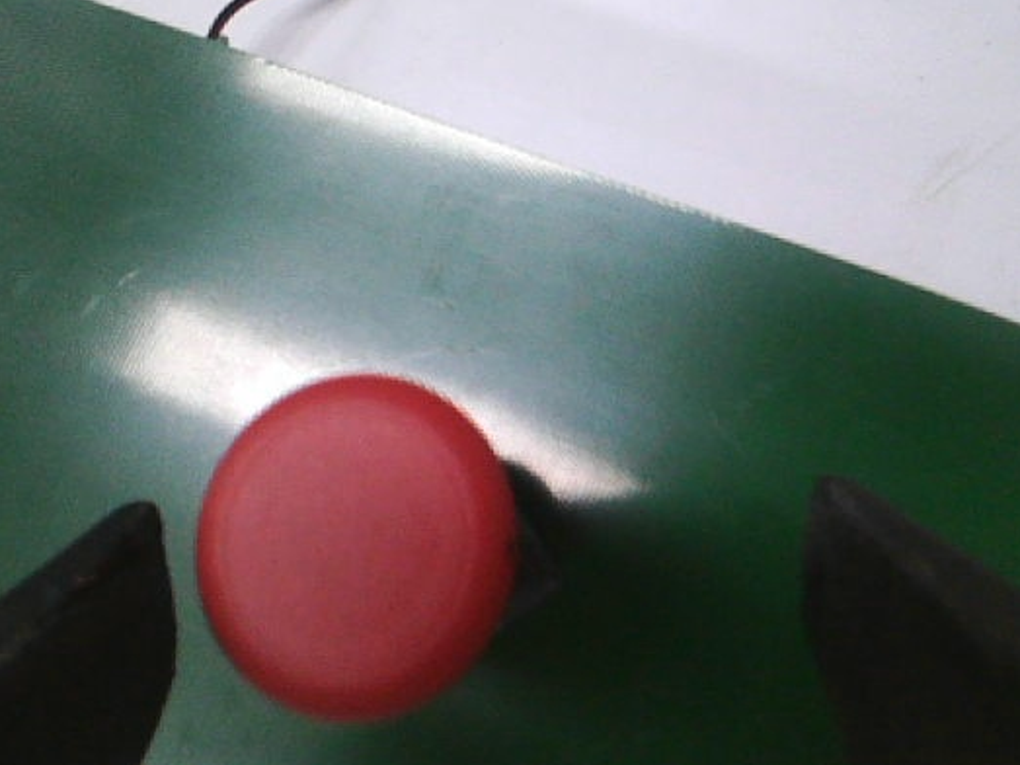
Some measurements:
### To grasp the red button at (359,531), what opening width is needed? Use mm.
About 35 millimeters across.

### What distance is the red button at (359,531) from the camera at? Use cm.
The red button at (359,531) sits about 10.5 centimeters away.

